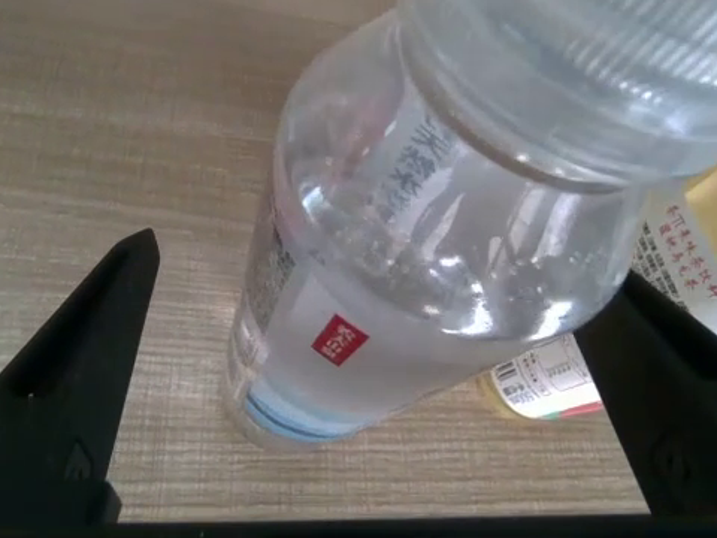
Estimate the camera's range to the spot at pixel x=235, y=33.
Somewhere near 28.4 centimetres.
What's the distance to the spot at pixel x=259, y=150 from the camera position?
Approximately 25.5 centimetres.
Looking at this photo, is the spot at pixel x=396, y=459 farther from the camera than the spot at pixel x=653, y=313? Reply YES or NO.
YES
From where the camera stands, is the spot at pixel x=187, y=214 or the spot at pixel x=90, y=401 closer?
The nearer one is the spot at pixel x=90, y=401.
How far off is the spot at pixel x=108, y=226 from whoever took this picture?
Its depth is about 21.1 centimetres.
